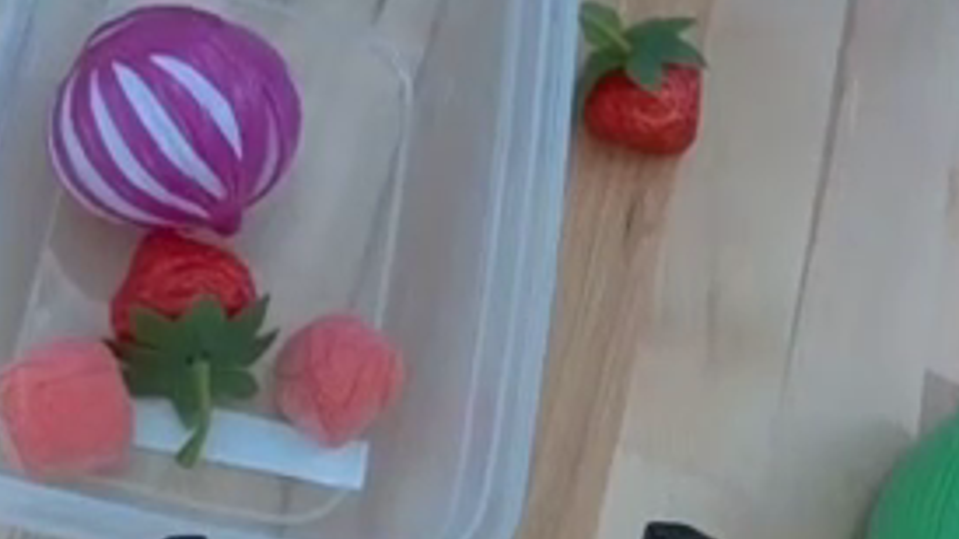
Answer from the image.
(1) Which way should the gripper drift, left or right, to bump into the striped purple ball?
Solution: left
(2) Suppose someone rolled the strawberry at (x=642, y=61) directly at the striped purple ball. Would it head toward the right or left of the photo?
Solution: left
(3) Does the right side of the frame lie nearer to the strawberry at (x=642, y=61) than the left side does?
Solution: yes
